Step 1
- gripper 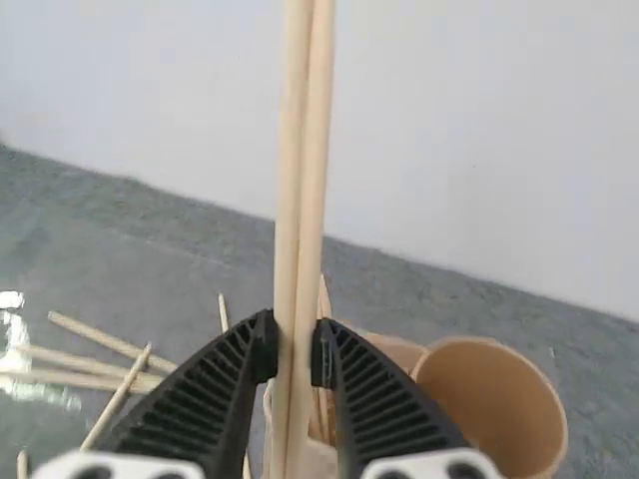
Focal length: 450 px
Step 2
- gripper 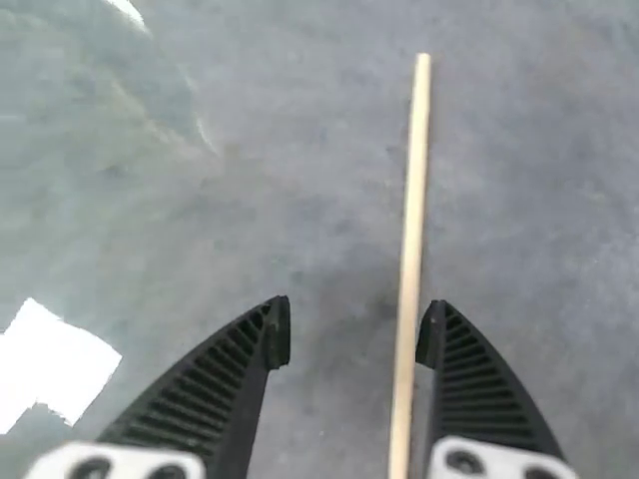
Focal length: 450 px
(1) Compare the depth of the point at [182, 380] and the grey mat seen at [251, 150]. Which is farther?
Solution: grey mat seen at [251, 150]
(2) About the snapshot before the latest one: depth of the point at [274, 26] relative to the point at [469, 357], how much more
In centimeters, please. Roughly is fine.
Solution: 17
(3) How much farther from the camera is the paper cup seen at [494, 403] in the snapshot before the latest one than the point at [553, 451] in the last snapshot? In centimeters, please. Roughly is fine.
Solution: 19
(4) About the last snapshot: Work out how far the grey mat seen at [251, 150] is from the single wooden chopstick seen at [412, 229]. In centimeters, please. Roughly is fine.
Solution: 6
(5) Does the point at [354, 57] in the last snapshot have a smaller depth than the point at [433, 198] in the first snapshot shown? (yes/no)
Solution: Yes
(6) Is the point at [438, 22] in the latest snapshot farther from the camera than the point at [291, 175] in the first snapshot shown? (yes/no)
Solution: Yes
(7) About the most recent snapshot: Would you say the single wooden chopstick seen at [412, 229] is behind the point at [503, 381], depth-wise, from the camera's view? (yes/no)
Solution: Yes
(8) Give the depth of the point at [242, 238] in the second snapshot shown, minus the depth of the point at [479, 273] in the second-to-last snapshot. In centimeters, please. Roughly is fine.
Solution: -41
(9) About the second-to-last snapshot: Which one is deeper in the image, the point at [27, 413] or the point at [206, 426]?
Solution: point at [27, 413]
